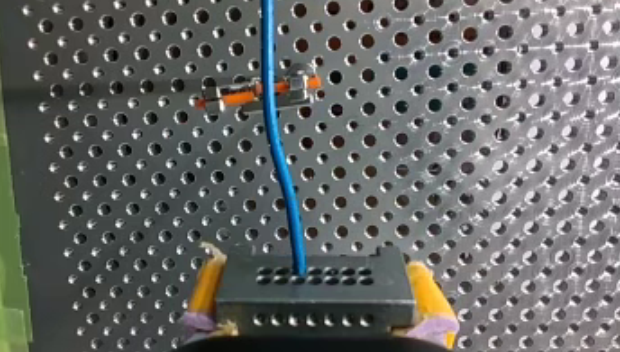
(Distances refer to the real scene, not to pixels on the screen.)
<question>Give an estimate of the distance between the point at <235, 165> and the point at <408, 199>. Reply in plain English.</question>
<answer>The point at <235, 165> and the point at <408, 199> are 11.3 cm apart.</answer>
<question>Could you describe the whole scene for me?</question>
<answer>A gripper at the bottom of the view has a dark grey block with rows of holes between its fingers, with a cable running up from it to the top of the picture. Behind it is a shiny metal surface covered in round holes, where a small metal and orange piece sits near the cable. The light glints off the metal most strongly on the right side.</answer>
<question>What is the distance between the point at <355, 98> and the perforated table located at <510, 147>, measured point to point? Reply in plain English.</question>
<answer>Measured in 3D, the distance from the point at <355, 98> to the perforated table located at <510, 147> is 9.8 cm.</answer>
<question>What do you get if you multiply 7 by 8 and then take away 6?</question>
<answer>You get 50, since 7 times 8 is 56 and 56 minus 6 is 50.</answer>
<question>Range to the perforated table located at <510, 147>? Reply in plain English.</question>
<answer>The distance between the lens and the perforated table located at <510, 147> is 32.8 cm.</answer>
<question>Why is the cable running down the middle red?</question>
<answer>The cable running down the middle is actually blue, not red.</answer>
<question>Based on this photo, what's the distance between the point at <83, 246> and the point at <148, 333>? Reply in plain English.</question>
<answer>The estimated distance from the point at <148, 333> to the point at <83, 246> is 7.5 cm.</answer>
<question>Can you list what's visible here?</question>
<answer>I can see a metal surface full of holes, a blue cable, a dark grey block with rows of holes, a small metal and orange piece, yellow-orange gripper fingers with bits of purple, and a green strip at the left edge.</answer>
